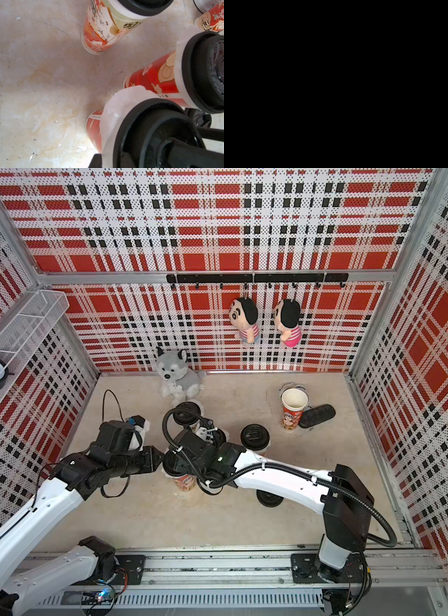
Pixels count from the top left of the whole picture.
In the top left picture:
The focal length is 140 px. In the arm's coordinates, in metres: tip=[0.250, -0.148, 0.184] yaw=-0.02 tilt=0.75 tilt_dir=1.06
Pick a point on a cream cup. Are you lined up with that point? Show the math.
Cream cup: at (113, 16)
Going straight down, the gripper lands at: (110, 160)
Error right in the picture ≈ 0.018 m
Error up in the picture ≈ 0.128 m
Picture right, in the arm's axes = (cos(yaw), sin(yaw)) = (cos(-0.02), sin(-0.02)) = (1.000, -0.020)
Picture up, in the arm's axes = (-sin(yaw), cos(yaw)) = (0.020, 1.000)
Move = error right * picture right + error up * picture up = 0.018 * (1.000, -0.020) + 0.128 * (0.020, 1.000) = (0.021, 0.128) m
New position = tip + move = (0.250, -0.148) + (0.021, 0.128) = (0.271, -0.020) m
Distance to move = sqrt(0.021^2 + 0.128^2) = 0.130 m
Lined up (within 0.02 m)? 0.130 >= 0.02, so no
